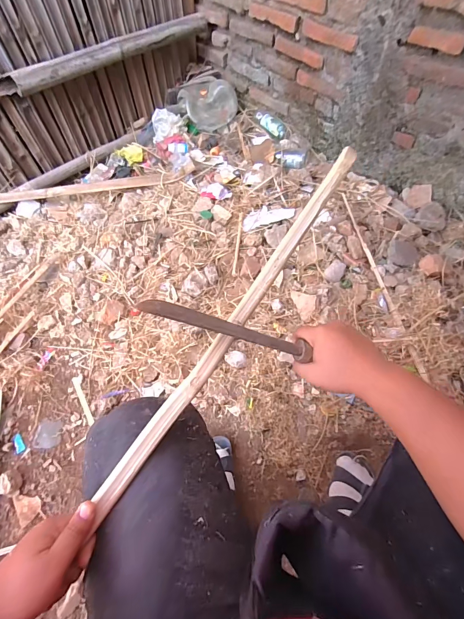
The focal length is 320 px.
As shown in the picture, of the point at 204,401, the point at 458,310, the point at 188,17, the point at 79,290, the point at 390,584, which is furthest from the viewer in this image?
the point at 188,17

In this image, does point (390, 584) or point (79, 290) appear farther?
point (79, 290)

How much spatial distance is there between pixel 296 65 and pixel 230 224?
62.8 cm

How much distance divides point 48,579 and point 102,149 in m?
1.350

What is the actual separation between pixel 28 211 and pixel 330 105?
3.701 feet

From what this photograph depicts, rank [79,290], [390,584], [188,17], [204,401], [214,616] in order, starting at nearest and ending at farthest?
1. [390,584]
2. [214,616]
3. [204,401]
4. [79,290]
5. [188,17]

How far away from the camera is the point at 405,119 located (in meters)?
1.014

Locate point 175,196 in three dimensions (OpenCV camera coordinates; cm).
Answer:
(-20.6, -41.3, 117.2)

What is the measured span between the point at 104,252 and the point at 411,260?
96.7cm

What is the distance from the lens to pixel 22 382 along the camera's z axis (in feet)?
2.850

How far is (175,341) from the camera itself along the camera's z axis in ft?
2.826

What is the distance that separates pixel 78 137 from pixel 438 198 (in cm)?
132.4

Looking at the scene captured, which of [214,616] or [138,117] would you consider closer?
[214,616]

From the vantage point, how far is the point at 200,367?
1.317ft

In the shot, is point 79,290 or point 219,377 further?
point 79,290

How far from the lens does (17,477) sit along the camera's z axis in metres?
0.755

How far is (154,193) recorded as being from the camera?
1184mm

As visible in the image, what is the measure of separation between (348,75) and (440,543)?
1223mm

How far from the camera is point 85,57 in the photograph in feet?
3.414

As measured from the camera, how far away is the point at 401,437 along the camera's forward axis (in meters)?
0.346

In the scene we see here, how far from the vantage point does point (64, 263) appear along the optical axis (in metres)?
1.038

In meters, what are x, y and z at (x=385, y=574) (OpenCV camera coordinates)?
(0.148, 0.256, 0.310)

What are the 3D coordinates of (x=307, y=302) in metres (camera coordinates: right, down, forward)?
(0.213, -0.019, 0.914)
